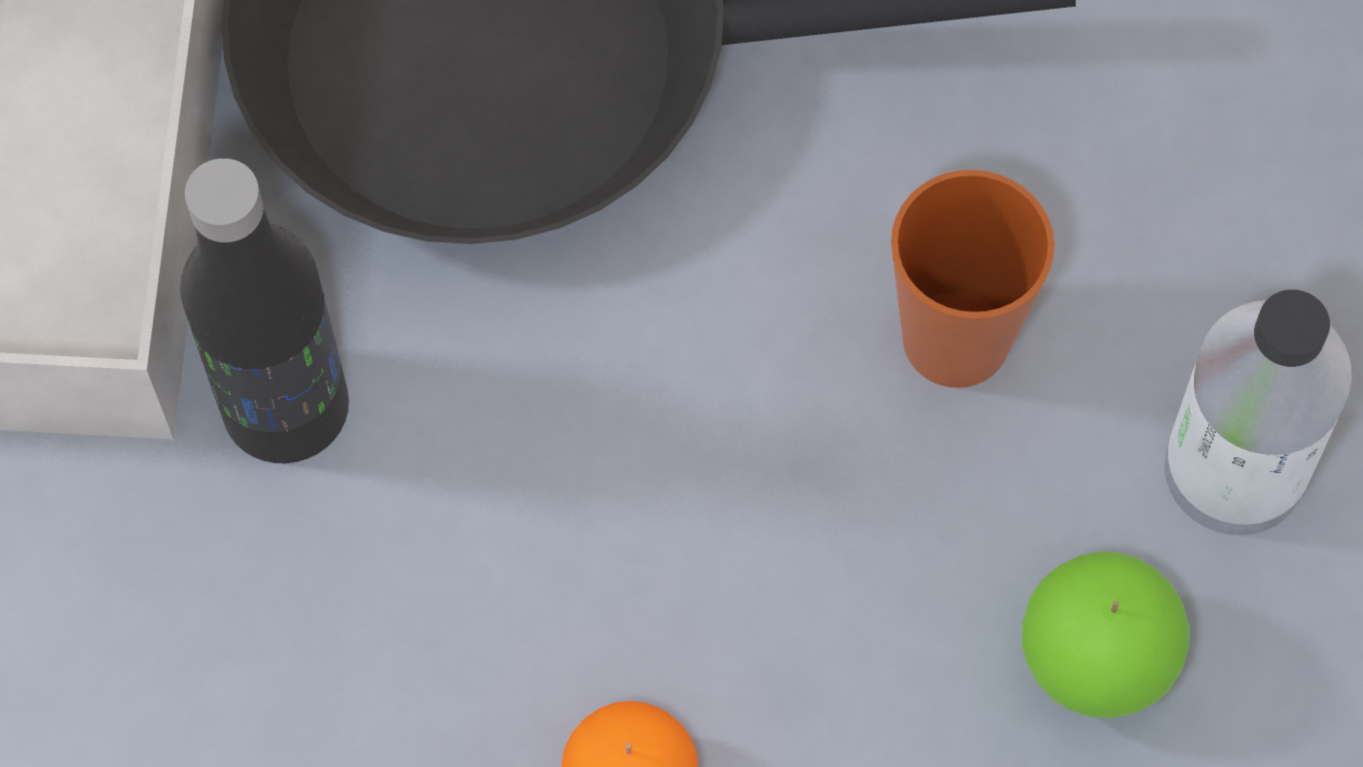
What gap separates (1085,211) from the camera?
5.404 ft

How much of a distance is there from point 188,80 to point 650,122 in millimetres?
225

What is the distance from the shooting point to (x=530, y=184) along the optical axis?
1650 millimetres

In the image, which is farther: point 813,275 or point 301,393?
point 813,275

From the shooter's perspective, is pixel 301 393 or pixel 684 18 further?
pixel 684 18

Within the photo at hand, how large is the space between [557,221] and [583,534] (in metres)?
0.147

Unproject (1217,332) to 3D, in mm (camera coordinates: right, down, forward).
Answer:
(232, -22, 1486)

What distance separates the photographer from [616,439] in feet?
5.261

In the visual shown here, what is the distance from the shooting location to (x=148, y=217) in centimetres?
164.5

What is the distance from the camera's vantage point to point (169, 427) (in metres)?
1.593

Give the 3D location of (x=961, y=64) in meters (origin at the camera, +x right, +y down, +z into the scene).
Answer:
(0.137, -0.156, 1.678)

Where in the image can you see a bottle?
[1257, 414]

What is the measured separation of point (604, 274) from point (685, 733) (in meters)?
0.245

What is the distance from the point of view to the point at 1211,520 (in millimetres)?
1575

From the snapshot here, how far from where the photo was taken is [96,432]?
5.258 feet

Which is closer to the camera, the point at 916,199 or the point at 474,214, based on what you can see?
the point at 916,199

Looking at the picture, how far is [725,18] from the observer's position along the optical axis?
1638 mm

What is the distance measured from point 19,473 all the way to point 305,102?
0.229 meters
